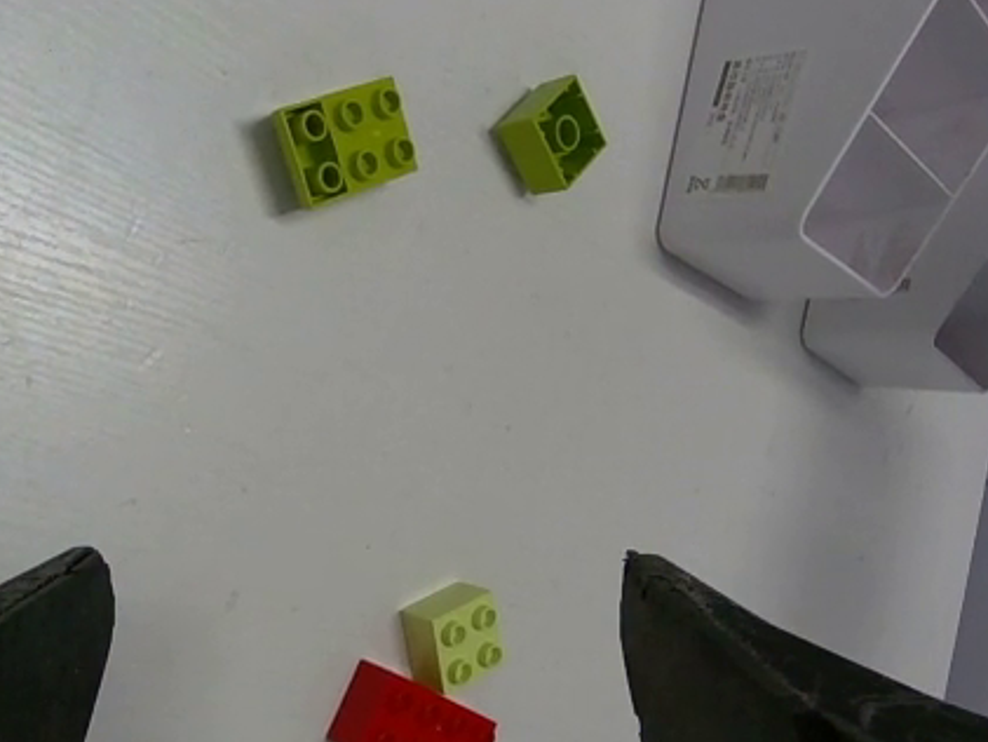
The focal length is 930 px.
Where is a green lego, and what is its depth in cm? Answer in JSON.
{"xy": [343, 142], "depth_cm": 29.6}
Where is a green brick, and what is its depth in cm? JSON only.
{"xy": [451, 630], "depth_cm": 34.6}
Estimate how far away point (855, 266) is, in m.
0.444
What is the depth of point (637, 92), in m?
0.412
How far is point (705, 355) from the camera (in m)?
0.465
